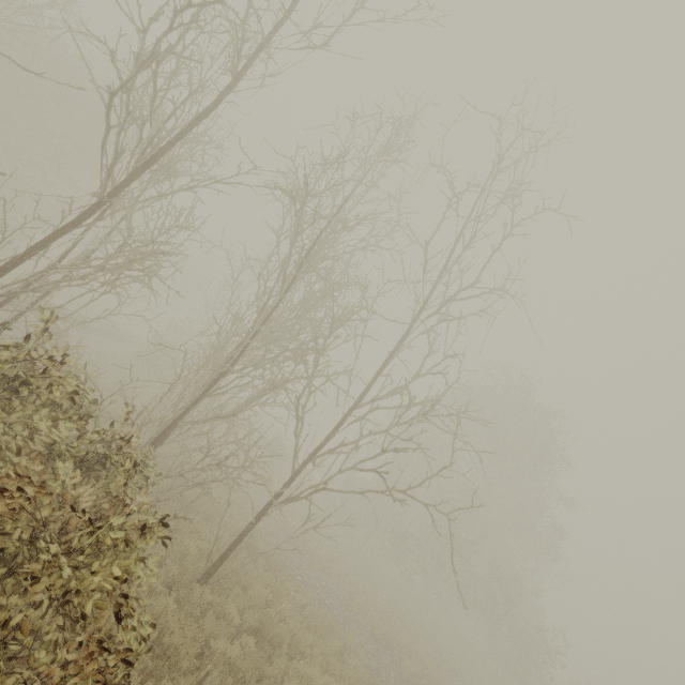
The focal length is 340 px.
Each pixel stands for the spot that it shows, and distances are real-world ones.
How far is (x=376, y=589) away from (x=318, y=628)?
9554 millimetres

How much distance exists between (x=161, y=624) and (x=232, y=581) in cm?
243

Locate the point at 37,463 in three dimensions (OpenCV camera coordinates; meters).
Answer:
(-3.40, 1.36, 3.82)

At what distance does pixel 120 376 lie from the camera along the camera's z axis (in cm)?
1911

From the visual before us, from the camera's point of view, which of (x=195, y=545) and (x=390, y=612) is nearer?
(x=195, y=545)

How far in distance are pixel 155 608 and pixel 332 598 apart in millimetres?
10357

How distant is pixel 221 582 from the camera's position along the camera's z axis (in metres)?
8.98

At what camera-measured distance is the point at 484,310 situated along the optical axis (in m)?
10.6

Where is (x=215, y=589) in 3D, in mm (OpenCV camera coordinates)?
(-3038, 5909, 8203)

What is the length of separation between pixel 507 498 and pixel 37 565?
3025 cm

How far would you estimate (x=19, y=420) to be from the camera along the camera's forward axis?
14.7ft

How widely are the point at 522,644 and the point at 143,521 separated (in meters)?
30.3

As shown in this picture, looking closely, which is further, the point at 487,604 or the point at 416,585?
the point at 416,585

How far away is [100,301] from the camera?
113 feet

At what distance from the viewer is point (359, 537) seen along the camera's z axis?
28641mm

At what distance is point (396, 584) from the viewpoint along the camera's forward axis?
23.6 m

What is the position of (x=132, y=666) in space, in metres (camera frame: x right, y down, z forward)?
(-2.03, 3.12, 3.30)

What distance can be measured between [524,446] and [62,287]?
86.1 feet

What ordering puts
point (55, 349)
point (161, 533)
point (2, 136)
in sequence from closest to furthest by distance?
point (161, 533), point (55, 349), point (2, 136)

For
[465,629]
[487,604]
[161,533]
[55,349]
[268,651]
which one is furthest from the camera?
[465,629]

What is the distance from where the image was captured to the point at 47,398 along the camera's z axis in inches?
200

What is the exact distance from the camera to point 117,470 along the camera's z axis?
539 cm

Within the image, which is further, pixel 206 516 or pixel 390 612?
pixel 390 612
